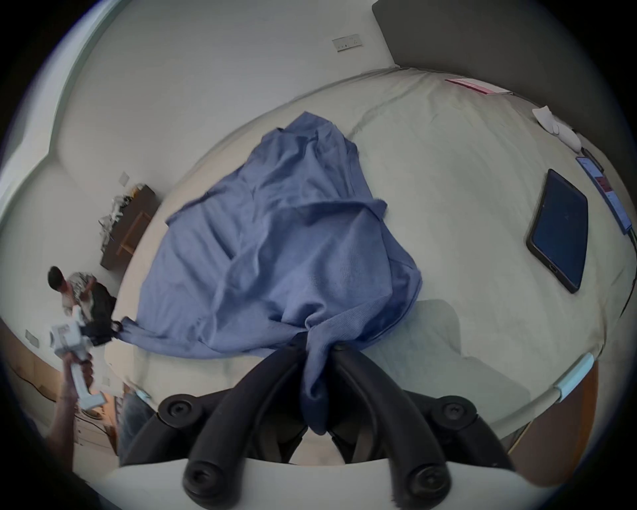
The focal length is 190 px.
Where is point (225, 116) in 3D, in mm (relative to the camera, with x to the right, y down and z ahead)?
(-647, -968, 970)

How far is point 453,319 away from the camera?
0.363 ft

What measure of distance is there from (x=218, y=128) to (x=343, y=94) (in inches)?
39.17

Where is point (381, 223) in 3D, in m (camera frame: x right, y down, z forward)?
(0.058, -0.029, 0.169)

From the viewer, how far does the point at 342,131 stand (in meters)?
0.324

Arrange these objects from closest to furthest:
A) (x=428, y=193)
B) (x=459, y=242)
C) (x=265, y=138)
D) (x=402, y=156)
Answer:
(x=459, y=242)
(x=428, y=193)
(x=402, y=156)
(x=265, y=138)

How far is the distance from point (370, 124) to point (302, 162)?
0.161 meters

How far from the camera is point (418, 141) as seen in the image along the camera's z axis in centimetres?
21.9

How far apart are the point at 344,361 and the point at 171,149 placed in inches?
69.94

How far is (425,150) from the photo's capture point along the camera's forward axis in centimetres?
20.3

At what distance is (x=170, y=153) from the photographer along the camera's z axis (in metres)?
1.069

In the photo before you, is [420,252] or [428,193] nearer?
[420,252]

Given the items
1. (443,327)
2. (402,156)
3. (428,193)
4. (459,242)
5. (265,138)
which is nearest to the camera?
(443,327)

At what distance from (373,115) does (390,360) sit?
43.5 centimetres

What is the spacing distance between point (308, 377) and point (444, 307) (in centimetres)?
10.9

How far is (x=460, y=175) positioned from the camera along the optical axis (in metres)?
0.161

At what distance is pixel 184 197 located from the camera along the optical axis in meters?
0.685

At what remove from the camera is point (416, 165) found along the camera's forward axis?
19.6 centimetres

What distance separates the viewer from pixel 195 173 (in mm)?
900

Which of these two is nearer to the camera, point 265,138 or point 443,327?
point 443,327

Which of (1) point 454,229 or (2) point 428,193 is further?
(2) point 428,193

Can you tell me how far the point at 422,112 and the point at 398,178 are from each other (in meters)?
0.234

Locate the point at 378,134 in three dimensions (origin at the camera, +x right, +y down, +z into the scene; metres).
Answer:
(0.101, -0.206, 0.268)
